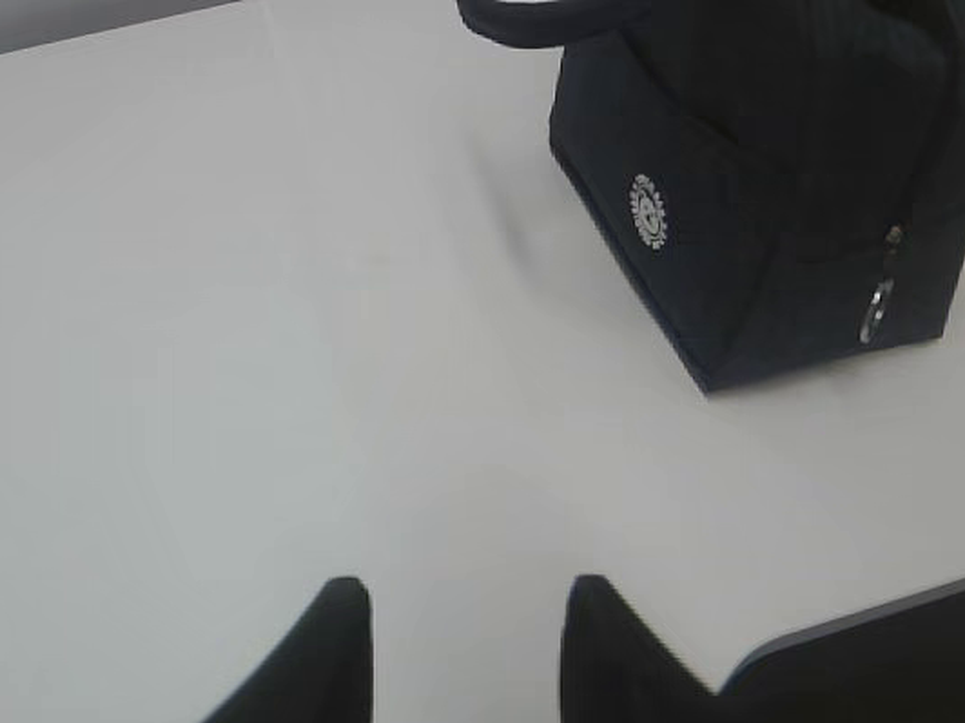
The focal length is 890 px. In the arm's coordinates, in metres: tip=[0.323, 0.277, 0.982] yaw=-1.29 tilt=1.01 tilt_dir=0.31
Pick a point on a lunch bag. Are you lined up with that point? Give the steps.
Lunch bag: pixel (775, 173)
Spot straight below the gripper: below the image
Gap right in the image ≈ 0.113 m
Gap up in the image ≈ 0.229 m
Image right, in the arm's axes = (cos(yaw), sin(yaw)) = (cos(-1.29), sin(-1.29)) = (0.277, -0.961)
Image up, in the arm's axes = (-sin(yaw), cos(yaw)) = (0.961, 0.277)
Move = gap right × image right + gap up × image up = 0.113 × (0.277, -0.961) + 0.229 × (0.961, 0.277) = (0.251, -0.045) m
Target = tip + move = (0.323, 0.277) + (0.251, -0.045) = (0.574, 0.232) m
Distance to move = √(0.251² + (-0.045)²) = 0.255 m
Lined up (within 0.02 m)? 0.255 ≥ 0.02, so no
